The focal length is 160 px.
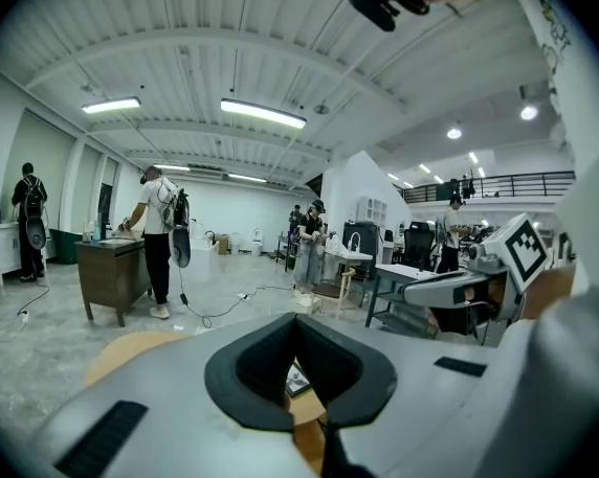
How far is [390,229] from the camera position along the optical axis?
4.645m

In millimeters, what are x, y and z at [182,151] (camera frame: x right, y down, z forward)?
(-3125, -2390, 3310)

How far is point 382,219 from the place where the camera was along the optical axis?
4.320 meters

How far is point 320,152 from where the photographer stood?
3.167 m

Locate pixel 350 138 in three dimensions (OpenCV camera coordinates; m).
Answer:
(0.960, -1.871, 2.595)

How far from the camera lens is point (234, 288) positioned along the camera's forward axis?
7.772 ft

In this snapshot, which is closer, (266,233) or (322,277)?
(322,277)

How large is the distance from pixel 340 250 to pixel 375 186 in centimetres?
303.7

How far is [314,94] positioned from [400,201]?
4.677 m

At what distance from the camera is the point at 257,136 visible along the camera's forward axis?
8.613 feet

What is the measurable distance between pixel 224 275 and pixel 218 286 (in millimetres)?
577

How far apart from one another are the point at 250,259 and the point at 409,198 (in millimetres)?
6641

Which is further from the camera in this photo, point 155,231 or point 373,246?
point 373,246

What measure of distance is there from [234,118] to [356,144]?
2212 mm

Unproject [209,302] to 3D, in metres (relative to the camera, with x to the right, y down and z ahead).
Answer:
(-1.140, 0.825, 1.769)

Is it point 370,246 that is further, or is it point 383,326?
point 370,246

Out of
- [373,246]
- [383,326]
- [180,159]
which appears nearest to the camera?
[383,326]

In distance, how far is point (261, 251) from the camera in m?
5.646

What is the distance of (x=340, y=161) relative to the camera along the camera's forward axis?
3.040m

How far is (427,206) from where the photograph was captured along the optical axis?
16.772ft

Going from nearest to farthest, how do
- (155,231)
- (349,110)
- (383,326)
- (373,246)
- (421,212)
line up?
(155,231)
(383,326)
(349,110)
(373,246)
(421,212)

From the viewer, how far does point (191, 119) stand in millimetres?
2121

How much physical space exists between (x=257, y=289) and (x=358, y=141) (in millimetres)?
3065
